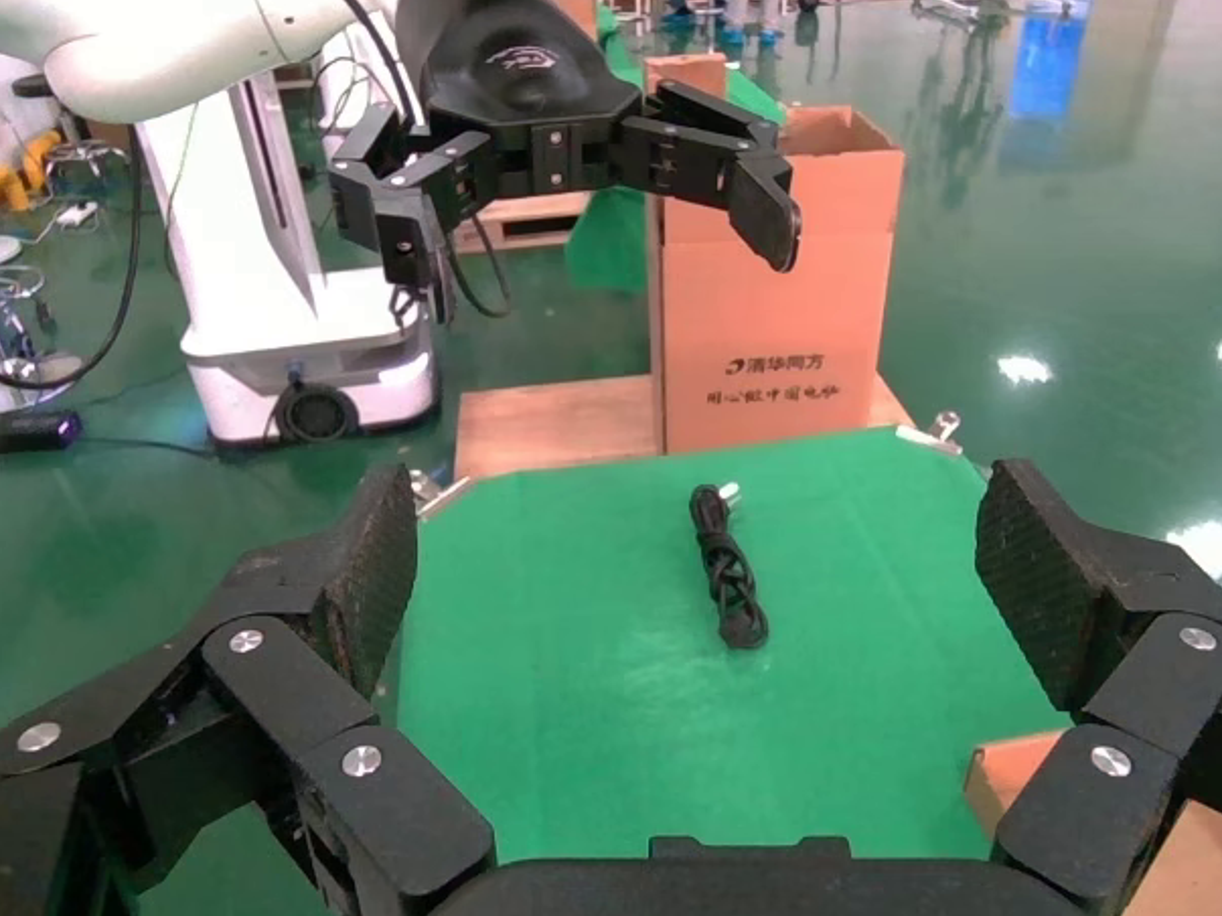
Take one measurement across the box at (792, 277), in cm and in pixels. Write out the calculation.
Actual span ≈ 44.3 cm
Endpoints: (653, 282), (888, 275)
Apparent span = √((888 - 653)² + (282 - 275)²) = 235 px
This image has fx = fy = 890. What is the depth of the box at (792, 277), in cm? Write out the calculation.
Distance from the camera = focal length × actual span / apparent span = 890 × 44.3 / 235 = 167.8 cm
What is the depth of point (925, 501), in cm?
90.6
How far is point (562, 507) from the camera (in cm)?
92.8
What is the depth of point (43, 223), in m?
4.032
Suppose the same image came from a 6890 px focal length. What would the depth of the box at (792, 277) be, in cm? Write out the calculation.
Distance from the camera = focal length × actual span / apparent span = 6890 × 44.3 / 235 = 1298.8 cm
